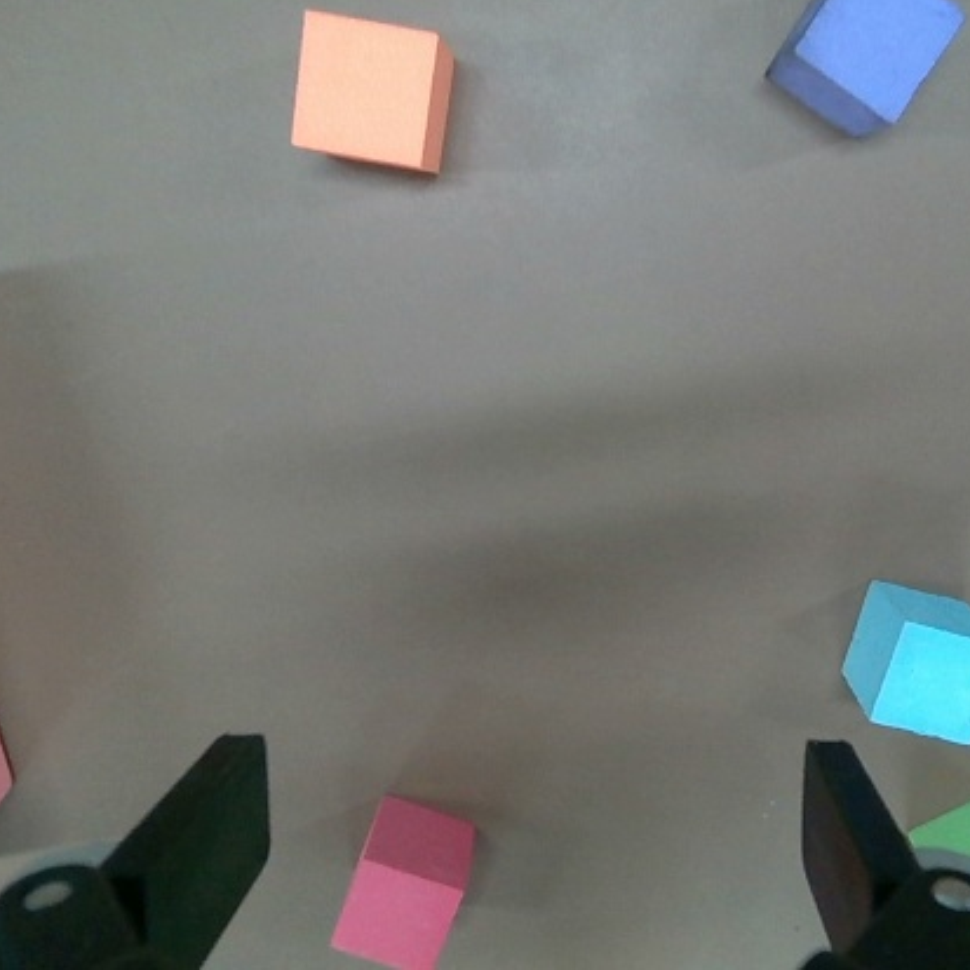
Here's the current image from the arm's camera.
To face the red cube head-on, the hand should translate 95 mm to the left and 217 mm down.
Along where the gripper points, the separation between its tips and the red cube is 307 mm.
